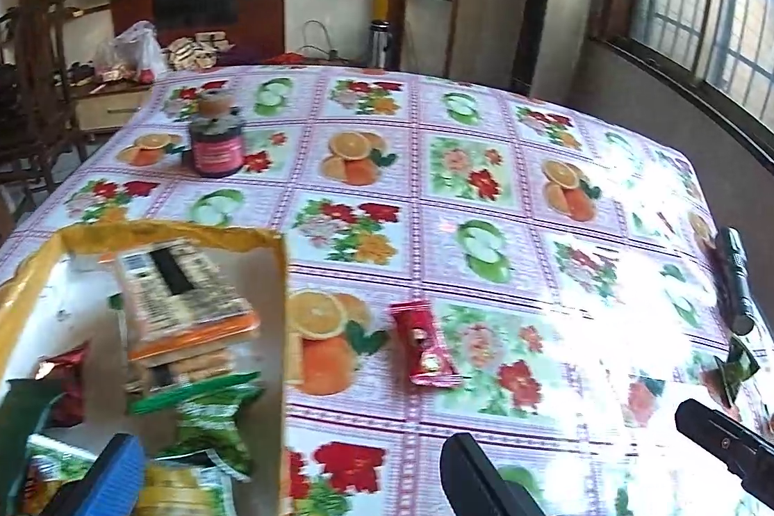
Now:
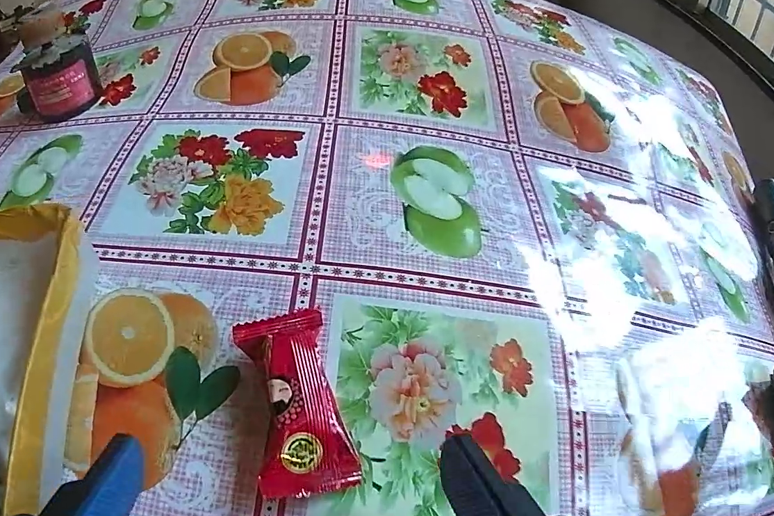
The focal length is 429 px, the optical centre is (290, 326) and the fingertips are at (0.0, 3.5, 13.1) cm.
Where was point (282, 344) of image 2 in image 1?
[416, 313]
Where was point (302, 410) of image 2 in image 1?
[431, 343]
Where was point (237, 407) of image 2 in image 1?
[389, 350]
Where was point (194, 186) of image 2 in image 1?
[339, 234]
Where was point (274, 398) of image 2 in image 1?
[415, 338]
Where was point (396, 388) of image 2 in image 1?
[472, 344]
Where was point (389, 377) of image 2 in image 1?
[467, 339]
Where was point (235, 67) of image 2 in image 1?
[346, 157]
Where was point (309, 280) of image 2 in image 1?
[419, 290]
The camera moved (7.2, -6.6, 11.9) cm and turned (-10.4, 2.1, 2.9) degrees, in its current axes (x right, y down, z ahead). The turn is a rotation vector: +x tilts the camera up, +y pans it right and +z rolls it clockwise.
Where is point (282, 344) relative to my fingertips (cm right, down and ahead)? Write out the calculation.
In image 1: (416, 313)
Lens distortion: small
With the camera's turn undone = (416, 313) rotated by (10.4, -2.1, -2.9) degrees = (399, 228)
Shift in x = 399 - 282 = 117 px
Pixels from centre = 399 - 290 = 109 px
Depth = (focal length × move right - pixels from centre × move ahead) / shift = (429 × 7.2 - 109 × 11.9) / 117 = (3088.8 - 1297.1) / 117 = 1791.7 / 117 = 15.3 cm
Right of the camera = (x - centre x) × depth / focal length = (282 - 290) × 15.3 / 429 = -0.3 cm
Down from the camera = (y - centre y) × depth / focal length = (344 - 326) × 15.3 / 429 = 0.6 cm
From the fingertips = (right, down, depth) - fingertips = (-0.3, 0.6, 15.3) - (0.0, 3.5, 13.1) = (-0.3, -2.9, 2.2) cm
Is that point where the fingertips would close? no
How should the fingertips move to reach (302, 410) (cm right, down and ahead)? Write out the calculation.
In image 1: (431, 343)
Lens distortion: small
With the camera's turn undone = (431, 343) rotated by (10.4, -2.1, -2.9) degrees = (414, 258)
Shift in y = 258 - 410 = -152 px
Pixels from centre = 258 - 326 = -68 px
Depth = (focal length × move down - pixels from centre × move ahead) / shift = (429 × (-6.6) - (-68) × 11.9) / (-152) = (-2831.4 - (-809.2)) / (-152) = -2022.2 / (-152) = 13.3 cm
Right of the camera = (x - centre x) × depth / focal length = (302 - 290) × 13.3 / 429 = 0.4 cm
Down from the camera = (y - centre y) × depth / focal length = (410 - 326) × 13.3 / 429 = 2.6 cm
From the fingertips = (right, down, depth) - fingertips = (0.4, 2.6, 13.3) - (0.0, 3.5, 13.1) = (0.4, -0.9, 0.2) cm
Is that point where the fingertips would close? yes
